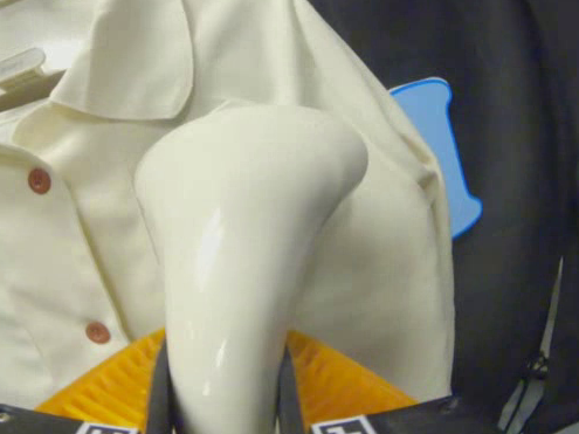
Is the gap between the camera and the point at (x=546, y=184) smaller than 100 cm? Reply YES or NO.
YES.
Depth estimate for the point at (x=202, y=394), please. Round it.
10 cm.
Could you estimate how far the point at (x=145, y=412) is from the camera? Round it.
8 cm.
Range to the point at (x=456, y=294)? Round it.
60 cm.
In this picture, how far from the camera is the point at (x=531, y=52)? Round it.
57 cm.
